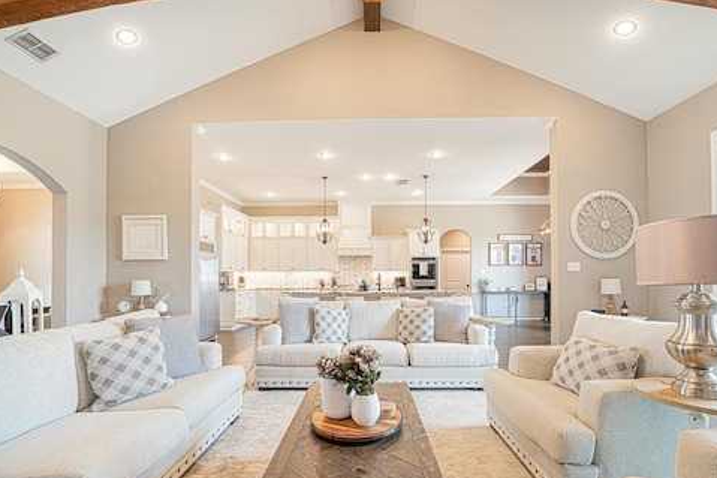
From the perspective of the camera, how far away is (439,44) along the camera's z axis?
16.1ft

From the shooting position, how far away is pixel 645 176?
4.78 meters

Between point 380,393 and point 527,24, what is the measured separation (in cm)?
367

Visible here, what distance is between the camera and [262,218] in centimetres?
1003

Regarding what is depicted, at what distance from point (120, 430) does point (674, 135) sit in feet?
17.6

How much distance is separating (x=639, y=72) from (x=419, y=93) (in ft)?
7.10

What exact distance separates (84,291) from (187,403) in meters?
3.08

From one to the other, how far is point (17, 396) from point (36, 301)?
9.59ft

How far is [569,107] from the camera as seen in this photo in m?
4.82

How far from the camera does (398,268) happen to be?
9.73 m

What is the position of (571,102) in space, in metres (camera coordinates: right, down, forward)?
(2.40, -1.51, 4.81)

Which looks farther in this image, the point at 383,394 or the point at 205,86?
the point at 205,86

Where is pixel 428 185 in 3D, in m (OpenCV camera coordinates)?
(1.37, -1.01, 8.23)

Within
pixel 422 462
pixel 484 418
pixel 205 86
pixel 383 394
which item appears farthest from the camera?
pixel 205 86

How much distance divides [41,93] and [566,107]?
538cm

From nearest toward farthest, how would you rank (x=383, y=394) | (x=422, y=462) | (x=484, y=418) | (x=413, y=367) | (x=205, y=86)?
1. (x=422, y=462)
2. (x=383, y=394)
3. (x=484, y=418)
4. (x=413, y=367)
5. (x=205, y=86)

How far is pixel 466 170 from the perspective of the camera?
23.3 feet

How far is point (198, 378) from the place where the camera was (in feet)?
9.80

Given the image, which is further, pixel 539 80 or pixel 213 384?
pixel 539 80

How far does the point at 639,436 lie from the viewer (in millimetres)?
1956

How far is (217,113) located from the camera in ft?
16.6

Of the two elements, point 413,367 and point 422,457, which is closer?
point 422,457

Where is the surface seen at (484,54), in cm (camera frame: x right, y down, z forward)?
(140, -202, 482)
